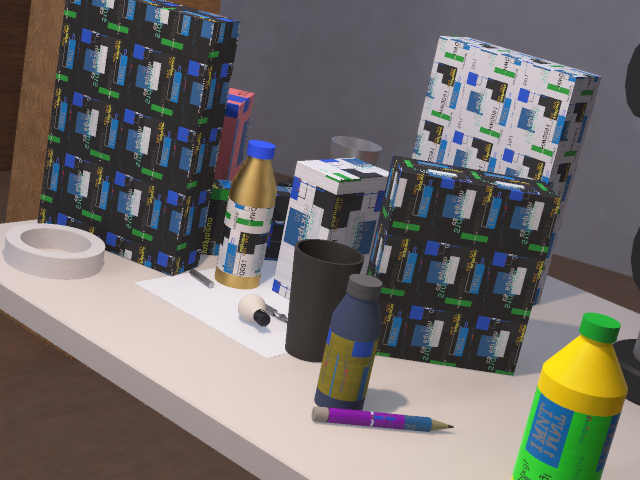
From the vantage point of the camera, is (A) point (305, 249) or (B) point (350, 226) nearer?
(A) point (305, 249)

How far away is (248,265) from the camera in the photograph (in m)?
1.265

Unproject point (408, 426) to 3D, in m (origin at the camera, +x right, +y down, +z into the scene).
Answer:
(0.079, 0.167, 1.017)

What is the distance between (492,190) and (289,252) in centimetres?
25.5

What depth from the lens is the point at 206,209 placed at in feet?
4.223

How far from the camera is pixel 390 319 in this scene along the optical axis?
1.158 metres

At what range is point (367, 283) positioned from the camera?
3.287 ft

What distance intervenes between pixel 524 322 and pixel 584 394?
0.289 metres

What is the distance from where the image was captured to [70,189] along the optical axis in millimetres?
1311

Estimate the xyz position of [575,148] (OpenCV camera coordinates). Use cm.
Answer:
(30.4, -10.9, 135.3)

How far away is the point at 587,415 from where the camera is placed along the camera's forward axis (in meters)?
0.888

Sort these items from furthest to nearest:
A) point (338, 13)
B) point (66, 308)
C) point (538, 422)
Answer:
point (338, 13)
point (66, 308)
point (538, 422)

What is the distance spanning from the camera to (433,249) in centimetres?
113.7

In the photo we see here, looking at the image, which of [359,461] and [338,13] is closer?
[359,461]

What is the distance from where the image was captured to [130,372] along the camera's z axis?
1.042 metres

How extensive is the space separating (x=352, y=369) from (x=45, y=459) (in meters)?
1.527

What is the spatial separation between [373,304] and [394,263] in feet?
0.462
